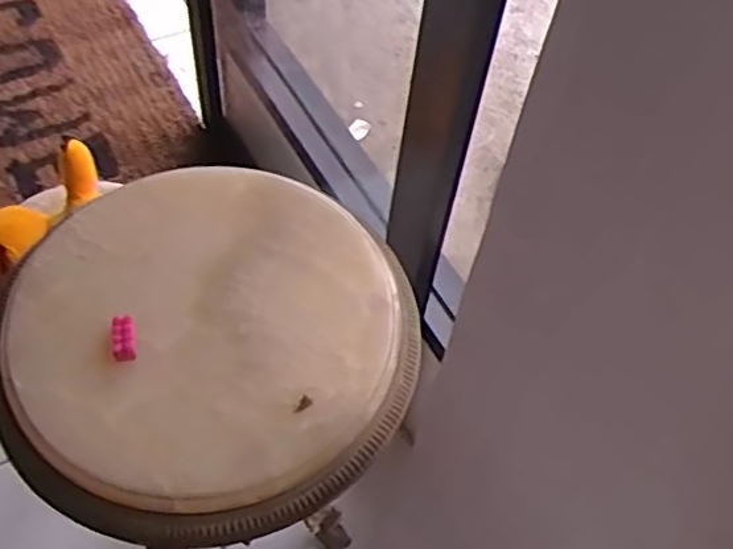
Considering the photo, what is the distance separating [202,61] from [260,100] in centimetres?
16.3

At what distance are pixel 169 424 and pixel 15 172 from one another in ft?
4.10

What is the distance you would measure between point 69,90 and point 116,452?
140.4cm

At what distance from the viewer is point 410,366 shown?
76.4 centimetres

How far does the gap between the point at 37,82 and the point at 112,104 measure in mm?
314

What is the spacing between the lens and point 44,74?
193.0 cm

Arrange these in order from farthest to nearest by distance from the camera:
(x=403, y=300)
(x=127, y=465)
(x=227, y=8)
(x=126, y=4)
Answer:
1. (x=126, y=4)
2. (x=227, y=8)
3. (x=403, y=300)
4. (x=127, y=465)

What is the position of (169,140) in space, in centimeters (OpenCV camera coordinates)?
(-47.7, -32.5, 185.5)

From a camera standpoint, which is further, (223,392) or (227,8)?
(227,8)

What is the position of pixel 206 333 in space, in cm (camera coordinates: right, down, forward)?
(-15.9, 5.9, 76.1)

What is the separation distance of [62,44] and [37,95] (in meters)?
0.14

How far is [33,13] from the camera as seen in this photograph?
2.06 metres

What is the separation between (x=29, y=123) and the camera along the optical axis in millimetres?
1831

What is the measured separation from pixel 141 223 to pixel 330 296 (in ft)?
0.74

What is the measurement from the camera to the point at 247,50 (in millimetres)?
1690

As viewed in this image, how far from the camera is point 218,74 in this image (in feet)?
5.73

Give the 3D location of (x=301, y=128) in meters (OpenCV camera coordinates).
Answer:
(-0.149, -0.335, 1.756)

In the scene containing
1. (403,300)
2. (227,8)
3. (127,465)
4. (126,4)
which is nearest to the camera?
(127,465)

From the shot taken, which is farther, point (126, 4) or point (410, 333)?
point (126, 4)

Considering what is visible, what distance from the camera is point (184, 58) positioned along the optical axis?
6.688ft

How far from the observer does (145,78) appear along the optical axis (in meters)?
1.91

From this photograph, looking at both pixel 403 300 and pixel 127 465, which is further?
pixel 403 300

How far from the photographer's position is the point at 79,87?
6.154 feet
